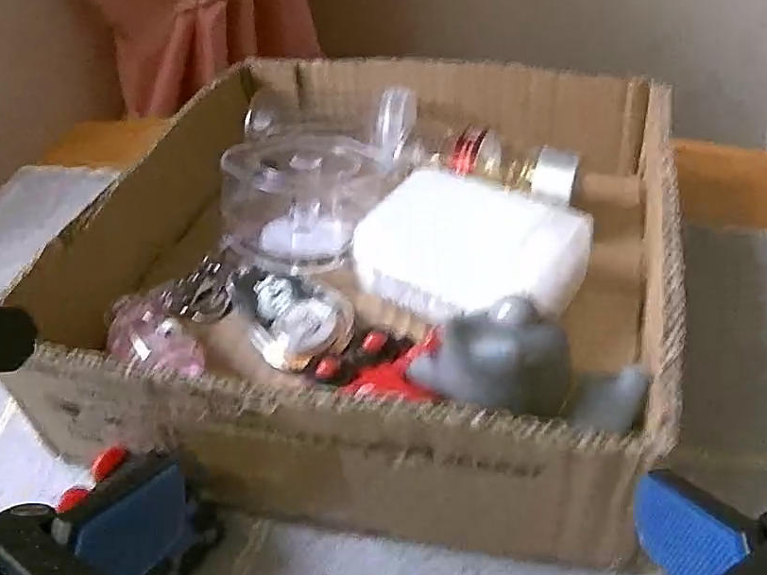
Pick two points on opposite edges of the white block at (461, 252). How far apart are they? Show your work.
Real size ≈ 9.4 cm
Edges: (361, 223), (577, 287)
Size in the image = √((577 - 361)² + (287 - 223)²) = 225 px
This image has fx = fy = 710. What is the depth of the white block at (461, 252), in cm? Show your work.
Depth = focal length × real size / size in the image = 710 × 9.4 / 225 = 29.7 cm
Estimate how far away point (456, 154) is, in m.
0.338
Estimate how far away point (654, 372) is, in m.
0.220
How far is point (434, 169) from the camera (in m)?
0.317
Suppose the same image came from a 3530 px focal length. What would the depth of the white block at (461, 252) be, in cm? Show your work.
Depth = focal length × real size / size in the image = 3530 × 9.4 / 225 = 147.5 cm
